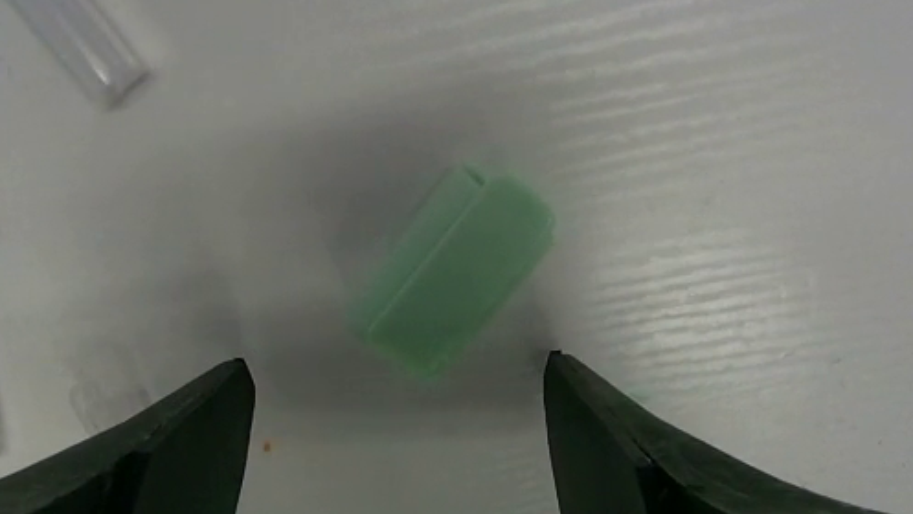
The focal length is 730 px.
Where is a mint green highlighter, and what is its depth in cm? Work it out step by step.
Pixel: (478, 237)
Opposite edges: (388, 355), (518, 182)
Span in pixels = sqrt((518 - 388)^2 + (355 - 182)^2) = 216 px
True span ≈ 4.2 cm
Depth = focal length * true span / span in pixels = 730 * 4.2 / 216 = 14.2 cm
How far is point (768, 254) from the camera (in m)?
0.147
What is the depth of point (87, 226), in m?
0.146
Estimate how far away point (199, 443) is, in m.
0.114
